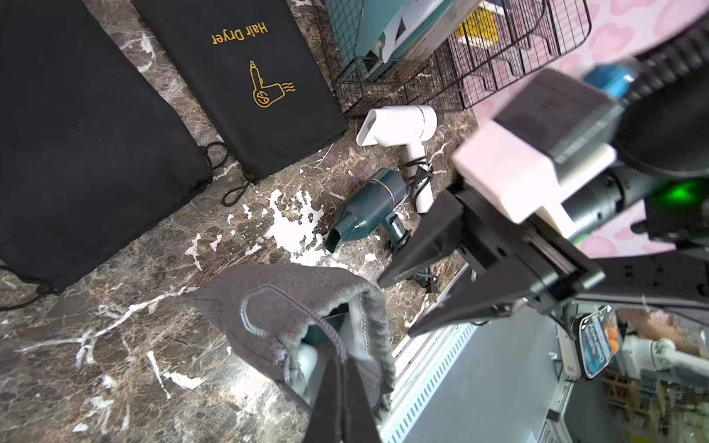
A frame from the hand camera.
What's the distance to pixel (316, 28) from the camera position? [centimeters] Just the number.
46.1
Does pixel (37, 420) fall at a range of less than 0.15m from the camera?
No.
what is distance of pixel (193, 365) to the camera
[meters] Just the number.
0.296
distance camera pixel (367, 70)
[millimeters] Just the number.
489
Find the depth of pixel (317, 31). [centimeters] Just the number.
46.2
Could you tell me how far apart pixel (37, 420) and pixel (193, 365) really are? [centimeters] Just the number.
12.7
